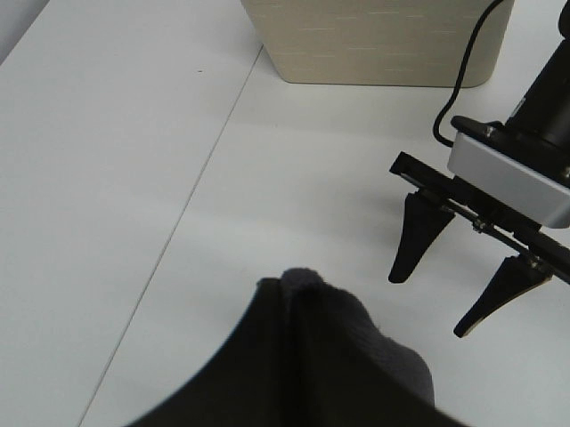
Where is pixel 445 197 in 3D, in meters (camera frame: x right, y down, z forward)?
(0.126, 0.002, 0.341)

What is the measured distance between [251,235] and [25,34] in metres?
0.78

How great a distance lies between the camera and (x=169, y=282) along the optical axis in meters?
0.59

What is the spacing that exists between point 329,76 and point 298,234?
246 millimetres

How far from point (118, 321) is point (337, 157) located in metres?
0.37

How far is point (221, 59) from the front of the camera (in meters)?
0.77

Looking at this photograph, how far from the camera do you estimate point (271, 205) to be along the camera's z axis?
605mm

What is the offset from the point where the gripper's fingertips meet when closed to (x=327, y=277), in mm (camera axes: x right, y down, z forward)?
(53, 70, 413)

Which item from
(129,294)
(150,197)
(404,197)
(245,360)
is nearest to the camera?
(245,360)

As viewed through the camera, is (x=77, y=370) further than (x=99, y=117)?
No

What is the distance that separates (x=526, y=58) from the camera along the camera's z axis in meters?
0.60

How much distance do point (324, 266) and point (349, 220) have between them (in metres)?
0.07

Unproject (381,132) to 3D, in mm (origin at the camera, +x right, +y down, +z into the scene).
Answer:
(136, -86, 609)

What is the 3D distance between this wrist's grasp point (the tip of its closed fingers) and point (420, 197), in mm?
257

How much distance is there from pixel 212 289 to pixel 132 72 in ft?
1.54

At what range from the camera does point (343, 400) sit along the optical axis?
0.07 m

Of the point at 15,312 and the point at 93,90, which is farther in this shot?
the point at 93,90

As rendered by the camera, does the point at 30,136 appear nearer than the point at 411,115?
No

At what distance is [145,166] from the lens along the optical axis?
702 mm

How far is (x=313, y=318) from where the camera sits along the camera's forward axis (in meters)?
0.09

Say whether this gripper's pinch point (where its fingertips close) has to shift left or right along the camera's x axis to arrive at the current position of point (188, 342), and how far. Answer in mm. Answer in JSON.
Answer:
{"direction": "left", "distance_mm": 117}

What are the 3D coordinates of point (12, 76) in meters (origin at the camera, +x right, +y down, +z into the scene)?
(-0.562, -0.246, 0.923)

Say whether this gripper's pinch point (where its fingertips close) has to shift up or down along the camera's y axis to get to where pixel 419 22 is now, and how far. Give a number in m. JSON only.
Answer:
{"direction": "up", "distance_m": 0.230}

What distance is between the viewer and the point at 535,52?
598 millimetres

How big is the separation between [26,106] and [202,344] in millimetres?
626

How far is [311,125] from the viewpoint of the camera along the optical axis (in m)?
0.65

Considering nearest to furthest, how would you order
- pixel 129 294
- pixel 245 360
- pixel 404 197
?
1. pixel 245 360
2. pixel 404 197
3. pixel 129 294
